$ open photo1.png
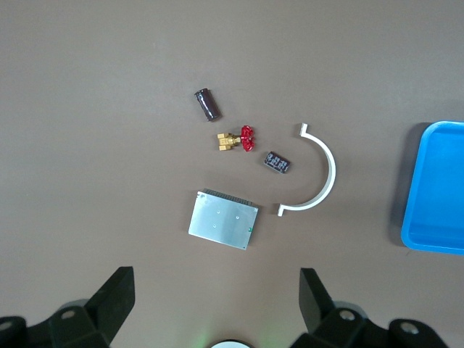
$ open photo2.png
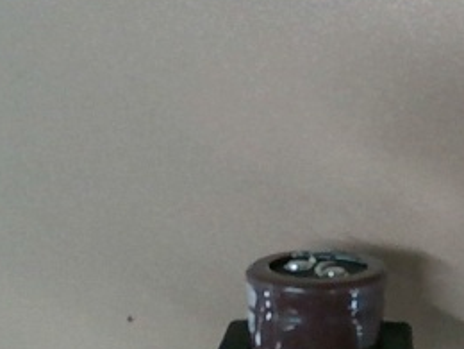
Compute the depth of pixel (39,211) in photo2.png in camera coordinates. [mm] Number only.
213
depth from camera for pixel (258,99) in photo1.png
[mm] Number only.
574
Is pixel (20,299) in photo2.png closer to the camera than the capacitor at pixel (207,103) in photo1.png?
Yes
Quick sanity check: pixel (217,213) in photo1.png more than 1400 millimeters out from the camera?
No
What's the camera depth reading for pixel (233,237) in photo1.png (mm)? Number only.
596
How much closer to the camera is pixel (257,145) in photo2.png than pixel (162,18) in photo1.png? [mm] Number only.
382
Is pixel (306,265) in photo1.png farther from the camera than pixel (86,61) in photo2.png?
Yes
